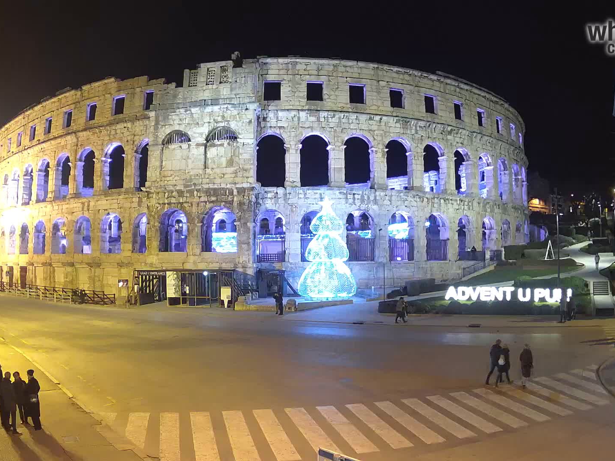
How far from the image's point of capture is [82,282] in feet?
137

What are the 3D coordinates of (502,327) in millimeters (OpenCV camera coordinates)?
(9611, 4763, 23476)

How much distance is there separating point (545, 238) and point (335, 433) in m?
58.5

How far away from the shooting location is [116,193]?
40.3m

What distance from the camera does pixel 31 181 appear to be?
50.4m

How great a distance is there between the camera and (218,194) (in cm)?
3597

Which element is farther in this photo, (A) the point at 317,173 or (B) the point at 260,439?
(A) the point at 317,173

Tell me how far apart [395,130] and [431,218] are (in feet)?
59.7

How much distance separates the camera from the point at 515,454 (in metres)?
8.85

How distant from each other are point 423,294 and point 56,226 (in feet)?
116

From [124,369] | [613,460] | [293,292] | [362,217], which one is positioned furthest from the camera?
[362,217]

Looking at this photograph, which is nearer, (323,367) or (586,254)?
(323,367)

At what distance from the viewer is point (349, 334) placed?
2197cm

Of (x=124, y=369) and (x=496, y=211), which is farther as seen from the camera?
(x=496, y=211)

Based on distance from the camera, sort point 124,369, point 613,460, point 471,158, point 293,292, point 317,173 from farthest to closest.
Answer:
point 317,173, point 471,158, point 293,292, point 124,369, point 613,460

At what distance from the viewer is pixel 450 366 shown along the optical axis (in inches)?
617

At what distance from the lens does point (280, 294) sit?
1108 inches

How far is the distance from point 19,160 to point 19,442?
162ft

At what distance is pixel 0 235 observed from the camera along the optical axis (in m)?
53.8

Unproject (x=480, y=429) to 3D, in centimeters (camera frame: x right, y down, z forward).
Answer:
(372, 427, 1023)

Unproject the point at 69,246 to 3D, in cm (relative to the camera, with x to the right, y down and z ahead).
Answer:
(-2225, 153, 4319)

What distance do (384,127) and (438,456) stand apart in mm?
32515

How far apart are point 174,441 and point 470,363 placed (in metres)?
10.6
